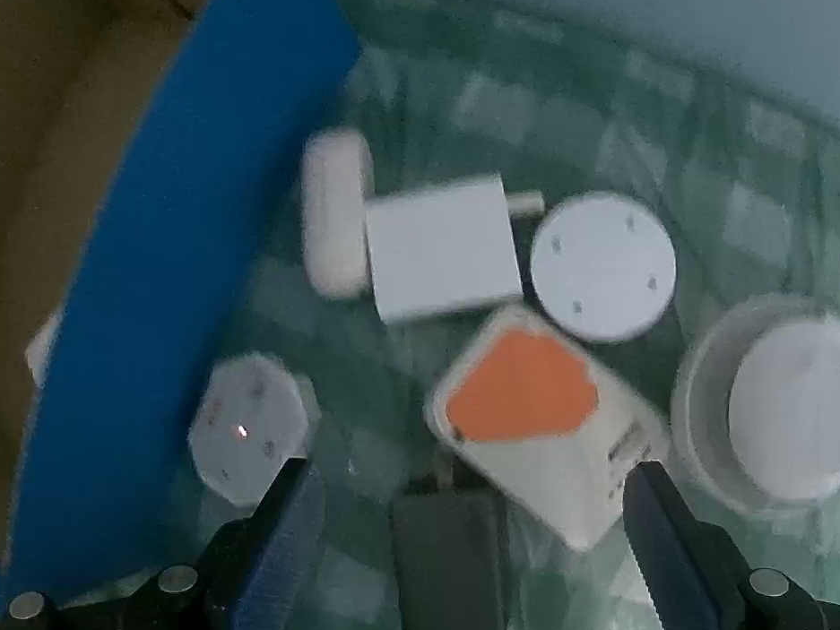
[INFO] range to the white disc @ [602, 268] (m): 0.210
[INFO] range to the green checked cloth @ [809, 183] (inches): 9.1
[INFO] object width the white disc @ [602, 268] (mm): 59
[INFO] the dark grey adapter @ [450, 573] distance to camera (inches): 7.8
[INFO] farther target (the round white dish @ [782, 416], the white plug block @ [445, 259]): white plug block
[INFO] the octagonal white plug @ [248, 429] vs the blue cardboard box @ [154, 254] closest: blue cardboard box
